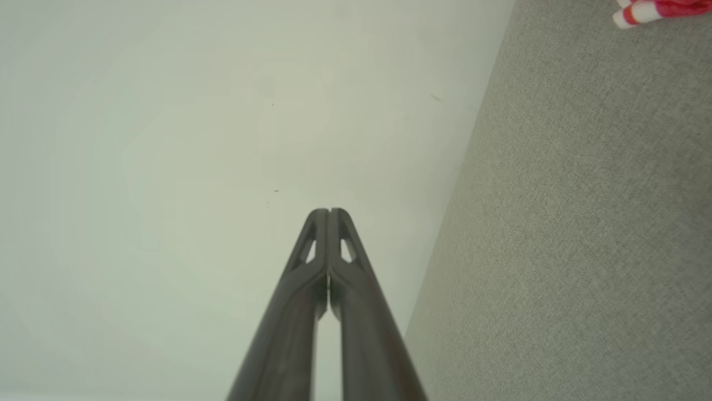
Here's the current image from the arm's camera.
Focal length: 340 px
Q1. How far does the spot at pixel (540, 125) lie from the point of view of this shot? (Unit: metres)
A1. 0.237 metres.

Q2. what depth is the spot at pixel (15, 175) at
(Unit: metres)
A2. 0.527 metres.

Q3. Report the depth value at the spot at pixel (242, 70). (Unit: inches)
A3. 17.9 inches.

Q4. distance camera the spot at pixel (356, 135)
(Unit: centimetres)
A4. 52.4 centimetres.

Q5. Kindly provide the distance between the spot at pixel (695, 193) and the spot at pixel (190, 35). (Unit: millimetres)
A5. 500 millimetres.

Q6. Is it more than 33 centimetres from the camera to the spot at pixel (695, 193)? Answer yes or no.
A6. No.

